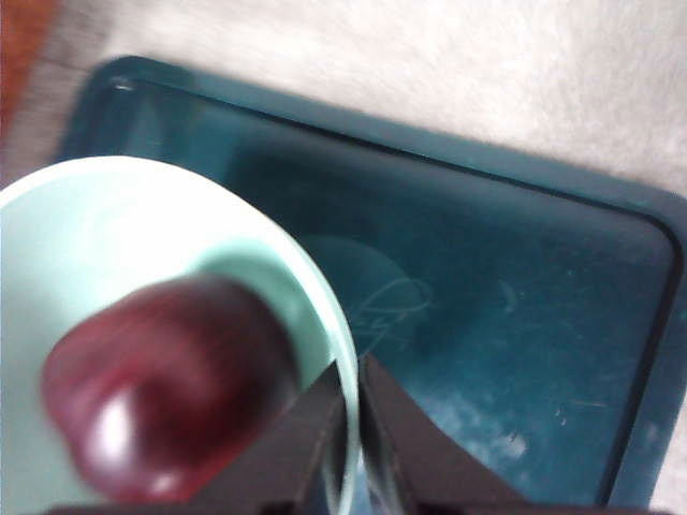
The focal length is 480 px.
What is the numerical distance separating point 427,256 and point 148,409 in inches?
4.49

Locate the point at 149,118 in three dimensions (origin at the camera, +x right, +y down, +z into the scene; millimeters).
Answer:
(-90, -61, 216)

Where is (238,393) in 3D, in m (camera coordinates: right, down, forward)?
(-0.027, 0.033, 0.116)

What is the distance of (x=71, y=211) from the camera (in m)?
0.132

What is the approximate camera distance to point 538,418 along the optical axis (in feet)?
0.567

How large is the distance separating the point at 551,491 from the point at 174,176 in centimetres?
16.1

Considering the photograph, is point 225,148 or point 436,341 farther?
point 225,148

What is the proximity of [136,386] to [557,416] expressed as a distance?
13.9cm

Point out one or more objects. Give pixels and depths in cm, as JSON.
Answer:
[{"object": "pale green bowl", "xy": [64, 231], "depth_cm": 13.6}, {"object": "plum", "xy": [172, 391], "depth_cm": 10.8}]

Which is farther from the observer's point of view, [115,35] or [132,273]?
[115,35]

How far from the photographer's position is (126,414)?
104 mm

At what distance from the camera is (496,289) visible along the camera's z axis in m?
0.180

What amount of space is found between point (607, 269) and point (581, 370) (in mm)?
37

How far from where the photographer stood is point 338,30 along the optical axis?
204mm

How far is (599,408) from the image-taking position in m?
0.169

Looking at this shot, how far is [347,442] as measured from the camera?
105 millimetres

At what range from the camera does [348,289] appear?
0.629 feet

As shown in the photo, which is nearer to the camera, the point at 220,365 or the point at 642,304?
the point at 220,365
